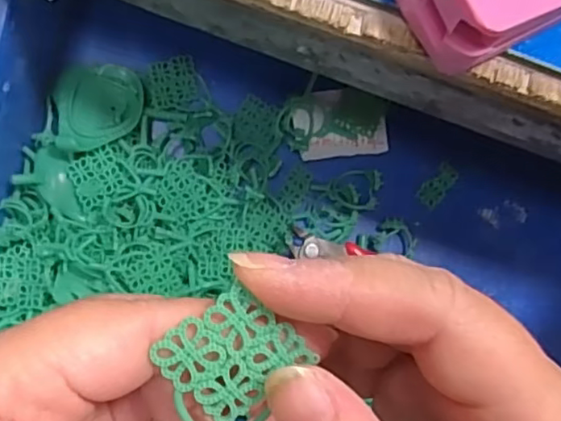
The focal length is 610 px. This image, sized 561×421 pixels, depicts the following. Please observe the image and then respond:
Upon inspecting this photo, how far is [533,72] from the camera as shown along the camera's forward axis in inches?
8.54

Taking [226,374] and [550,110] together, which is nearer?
[226,374]

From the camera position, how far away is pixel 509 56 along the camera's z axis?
0.215 meters

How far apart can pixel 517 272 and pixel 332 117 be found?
0.436ft

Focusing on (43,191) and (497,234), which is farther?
(497,234)

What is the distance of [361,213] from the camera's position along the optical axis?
34.0 centimetres

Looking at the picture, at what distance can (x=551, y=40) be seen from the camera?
0.707ft

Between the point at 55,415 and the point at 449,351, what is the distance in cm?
7.8

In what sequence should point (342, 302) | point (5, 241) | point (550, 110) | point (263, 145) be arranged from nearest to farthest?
point (342, 302) → point (550, 110) → point (5, 241) → point (263, 145)

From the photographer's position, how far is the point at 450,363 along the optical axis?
12.2cm

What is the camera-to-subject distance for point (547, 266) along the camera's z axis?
34.9cm

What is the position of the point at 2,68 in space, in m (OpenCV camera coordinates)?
(-0.122, -0.061, 0.260)

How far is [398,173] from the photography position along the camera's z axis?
34.5cm

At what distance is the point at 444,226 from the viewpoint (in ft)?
1.139

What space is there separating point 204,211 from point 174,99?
63 millimetres

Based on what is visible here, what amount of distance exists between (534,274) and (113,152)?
237 mm

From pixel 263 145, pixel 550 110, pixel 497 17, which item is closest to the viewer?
pixel 497 17

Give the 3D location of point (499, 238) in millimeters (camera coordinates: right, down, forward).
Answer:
(120, 16, 350)

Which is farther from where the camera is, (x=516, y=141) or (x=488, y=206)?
(x=488, y=206)

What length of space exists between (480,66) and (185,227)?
0.167m

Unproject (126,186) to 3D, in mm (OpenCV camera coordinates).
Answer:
(-81, -12, 313)

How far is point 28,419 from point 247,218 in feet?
0.730

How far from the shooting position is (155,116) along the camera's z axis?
322 mm
